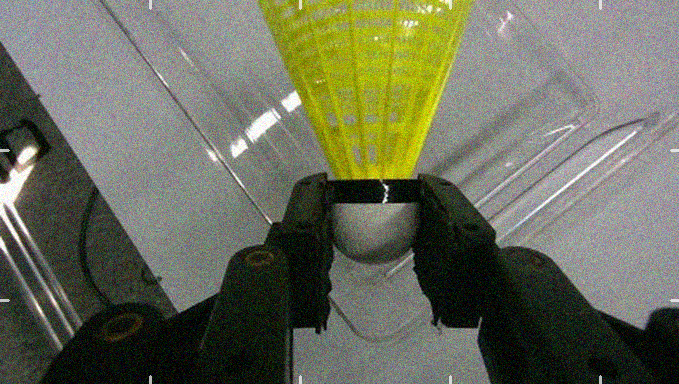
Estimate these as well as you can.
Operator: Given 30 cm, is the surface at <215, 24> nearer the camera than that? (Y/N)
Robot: Y
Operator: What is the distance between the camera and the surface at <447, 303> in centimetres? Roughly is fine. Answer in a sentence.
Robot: Measured from the camera, the surface at <447, 303> is 8 cm away.
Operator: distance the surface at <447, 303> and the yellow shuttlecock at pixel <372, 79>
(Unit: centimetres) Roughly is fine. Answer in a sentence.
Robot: The surface at <447, 303> and the yellow shuttlecock at pixel <372, 79> sit about 6 cm from each other.
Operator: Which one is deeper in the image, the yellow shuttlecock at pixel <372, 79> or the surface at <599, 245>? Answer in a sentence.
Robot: Of the pair the surface at <599, 245> and the yellow shuttlecock at pixel <372, 79>, the one farther out is the surface at <599, 245>.
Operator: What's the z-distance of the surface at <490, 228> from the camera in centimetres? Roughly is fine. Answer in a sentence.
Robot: The surface at <490, 228> lies at roughly 8 cm from the camera.
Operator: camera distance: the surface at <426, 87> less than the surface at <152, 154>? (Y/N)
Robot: Y
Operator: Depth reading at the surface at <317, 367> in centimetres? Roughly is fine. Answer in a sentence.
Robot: From the viewpoint of this photo, the surface at <317, 367> is 17 cm away.
